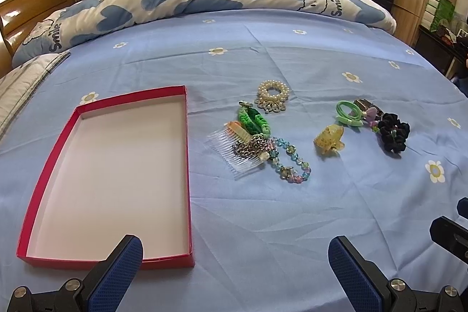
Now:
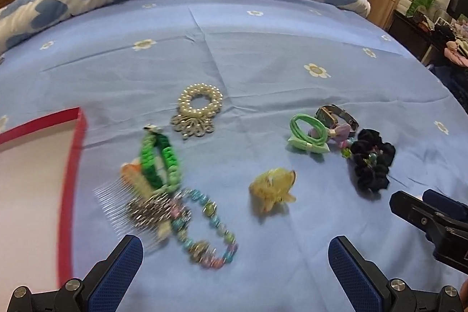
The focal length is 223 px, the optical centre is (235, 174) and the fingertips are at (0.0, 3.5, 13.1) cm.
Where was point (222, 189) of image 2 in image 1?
[296, 140]
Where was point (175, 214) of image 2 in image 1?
[271, 148]
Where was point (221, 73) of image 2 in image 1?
[284, 75]
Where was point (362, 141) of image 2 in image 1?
[385, 120]
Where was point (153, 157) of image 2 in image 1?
[250, 118]
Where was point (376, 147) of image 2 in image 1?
[396, 127]
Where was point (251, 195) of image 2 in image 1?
[315, 145]
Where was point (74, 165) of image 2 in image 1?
[185, 123]
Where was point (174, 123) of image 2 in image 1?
[257, 103]
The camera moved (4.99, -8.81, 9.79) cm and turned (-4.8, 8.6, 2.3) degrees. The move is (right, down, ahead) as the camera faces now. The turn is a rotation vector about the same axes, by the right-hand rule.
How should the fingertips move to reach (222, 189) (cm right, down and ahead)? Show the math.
Match in image 1: (296, 140)
Lens distortion: small
With the camera's turn undone = (296, 140) rotated by (4.8, -8.6, -2.3) degrees = (260, 120)
Shift in y = 120 - 189 = -69 px
Pixels from centre = 120 - 174 = -54 px
Depth = (focal length × move down - pixels from centre × move ahead) / shift = (223 × (-8.81) - (-54) × 9.79) / (-69) = (-1964.63 - (-528.66)) / (-69) = -1435.97 / (-69) = 20.8 cm
Right of the camera = (x - centre x) × depth / focal length = (222 - 235) × 20.8 / 223 = -1.2 cm
Down from the camera = (y - centre y) × depth / focal length = (189 - 174) × 20.8 / 223 = 1.4 cm
Offset = (right, down, depth) - fingertips = (-1.2, 1.4, 20.8) - (0.0, 3.5, 13.1) = (-1.2, -2.1, 7.7) cm
Would closing now pinch that exact spot? no
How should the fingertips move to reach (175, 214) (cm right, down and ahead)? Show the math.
Match in image 1: (271, 148)
Lens distortion: small
With the camera's turn undone = (271, 148) rotated by (4.8, -8.6, -2.3) degrees = (236, 128)
Shift in y = 128 - 214 = -86 px
Pixels from centre = 128 - 174 = -46 px
Depth = (focal length × move down - pixels from centre × move ahead) / shift = (223 × (-8.81) - (-46) × 9.79) / (-86) = (-1964.63 - (-450.34)) / (-86) = -1514.29 / (-86) = 17.6 cm
Right of the camera ≈ -4.9 cm
Down from the camera ≈ 3.3 cm
Offset = (right, down, depth) - fingertips = (-4.9, 3.3, 17.6) - (0.0, 3.5, 13.1) = (-4.9, -0.2, 4.5) cm
Would closing now pinch that exact spot? no
